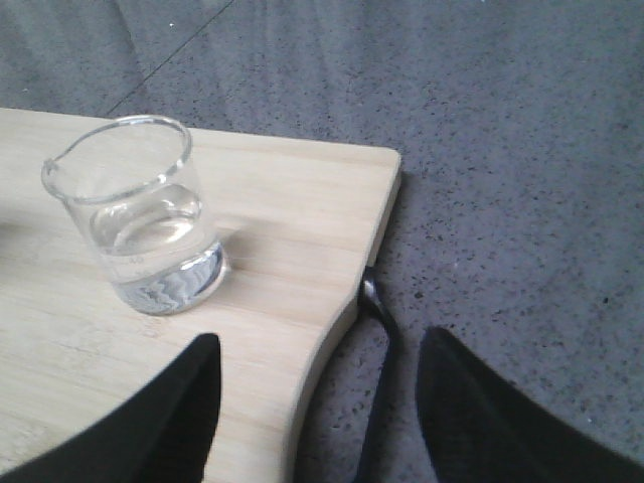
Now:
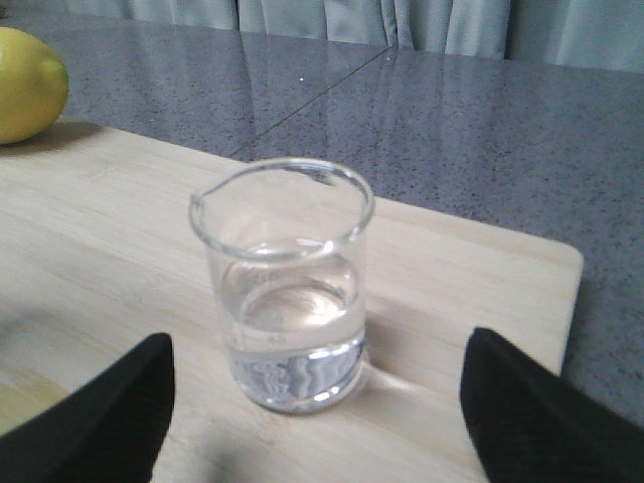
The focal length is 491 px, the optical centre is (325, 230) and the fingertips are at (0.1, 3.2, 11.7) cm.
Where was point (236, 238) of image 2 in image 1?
[93, 190]
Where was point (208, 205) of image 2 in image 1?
[62, 168]
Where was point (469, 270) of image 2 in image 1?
[311, 182]
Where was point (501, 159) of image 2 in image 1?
[354, 80]
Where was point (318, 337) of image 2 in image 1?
[173, 251]
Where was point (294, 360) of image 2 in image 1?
[167, 275]
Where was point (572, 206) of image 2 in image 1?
[408, 114]
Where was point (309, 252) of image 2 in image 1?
[150, 187]
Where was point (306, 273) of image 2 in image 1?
[160, 206]
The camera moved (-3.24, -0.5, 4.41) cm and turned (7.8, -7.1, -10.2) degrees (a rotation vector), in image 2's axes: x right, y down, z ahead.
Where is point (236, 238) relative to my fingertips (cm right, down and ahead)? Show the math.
In image 1: (93, 190)
Lens distortion: small
Without the rotation = (93, 190) rotated by (-7.8, 7.1, 10.2) degrees = (169, 224)
Parallax in x = 169 - 236 = -67 px
Pixels from centre = 169 - 325 = -156 px
Depth = (focal length * move right - pixels from centre * move ahead) / parallax = (491 * (-3.24) - (-156) * 4.41) / (-67) = (-1590.84 - (-687.96)) / (-67) = -902.88 / (-67) = 13.5 cm
Right of the camera = (x - centre x) * depth / focal length = (236 - 325) * 13.5 / 491 = -2.4 cm
Down from the camera = (y - centre y) * depth / focal length = (238 - 230) * 13.5 / 491 = 0.2 cm
Offset = (right, down, depth) - fingertips = (-2.4, 0.2, 13.5) - (0.1, 3.2, 11.7) = (-2.5, -3.0, 1.8) cm
Between the fingers? no
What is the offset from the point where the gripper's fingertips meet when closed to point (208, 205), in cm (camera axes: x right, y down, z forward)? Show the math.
In image 1: (62, 168)
Lens distortion: small
Without the rotation = (62, 168) rotated by (-7.8, 7.1, 10.2) degrees = (147, 199)
Parallax in x = 147 - 208 = -61 px
Pixels from centre = 147 - 325 = -178 px
Depth = (focal length * move right - pixels from centre * move ahead) / parallax = (491 * (-3.24) - (-178) * 4.41) / (-61) = (-1590.84 - (-784.98)) / (-61) = -805.86 / (-61) = 13.2 cm
Right of the camera = (x - centre x) * depth / focal length = (208 - 325) * 13.2 / 491 = -3.1 cm
Down from the camera = (y - centre y) * depth / focal length = (205 - 230) * 13.2 / 491 = -0.7 cm
Offset = (right, down, depth) - fingertips = (-3.1, -0.7, 13.2) - (0.1, 3.2, 11.7) = (-3.2, -3.9, 1.5) cm
Between the fingers? no
